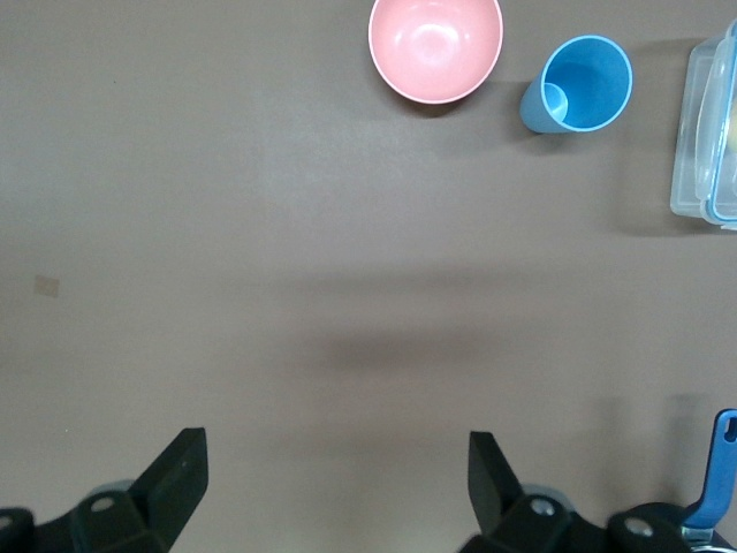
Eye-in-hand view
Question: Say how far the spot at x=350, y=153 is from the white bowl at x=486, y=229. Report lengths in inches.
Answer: can't see any white bowl

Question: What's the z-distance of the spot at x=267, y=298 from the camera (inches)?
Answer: 21.6

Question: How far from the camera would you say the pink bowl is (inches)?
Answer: 19.2

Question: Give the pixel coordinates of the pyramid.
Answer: pyramid not found

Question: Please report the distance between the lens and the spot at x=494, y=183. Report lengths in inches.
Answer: 20.5

